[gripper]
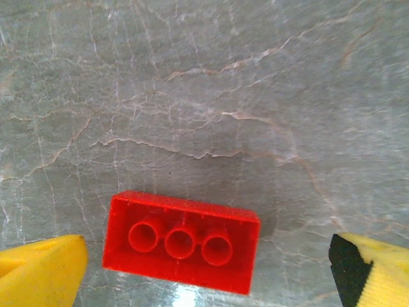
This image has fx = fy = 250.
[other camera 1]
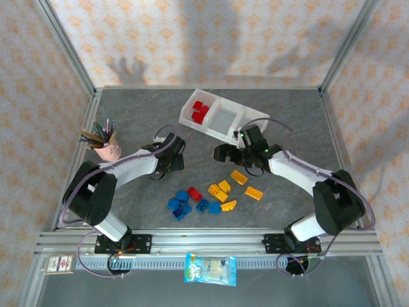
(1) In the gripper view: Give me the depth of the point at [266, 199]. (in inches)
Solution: The camera is 4.9 inches from the point at [266, 199].
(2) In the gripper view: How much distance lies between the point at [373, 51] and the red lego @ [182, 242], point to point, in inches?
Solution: Close to 5.1 inches.
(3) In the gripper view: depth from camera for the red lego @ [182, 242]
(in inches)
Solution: Estimated at 4.4 inches.
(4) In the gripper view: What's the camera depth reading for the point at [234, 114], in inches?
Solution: Its depth is about 5.0 inches.
